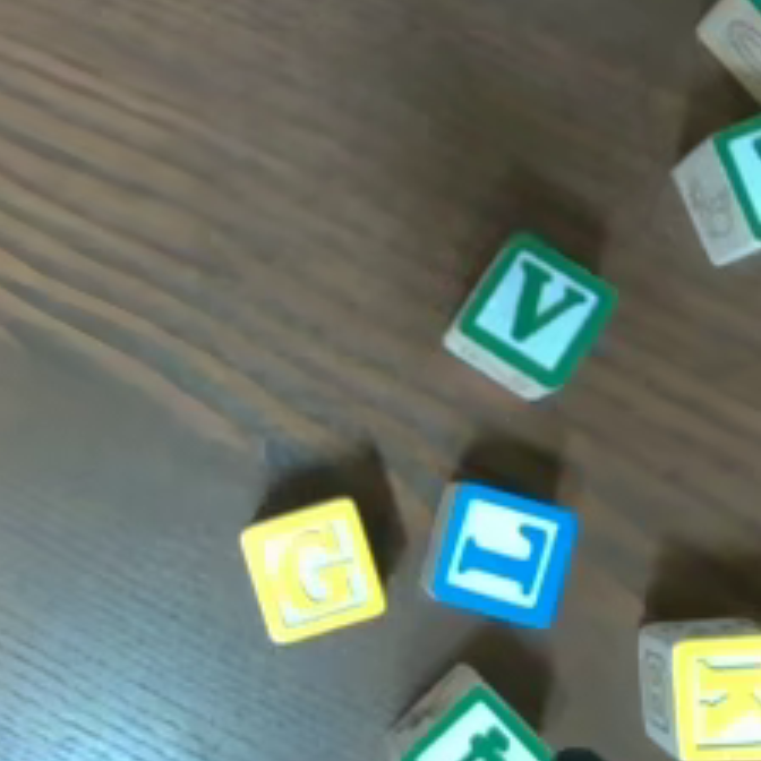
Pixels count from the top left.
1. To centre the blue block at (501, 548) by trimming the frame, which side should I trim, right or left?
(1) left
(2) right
1
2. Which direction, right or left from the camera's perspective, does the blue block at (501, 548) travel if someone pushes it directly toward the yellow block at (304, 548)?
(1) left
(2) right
1
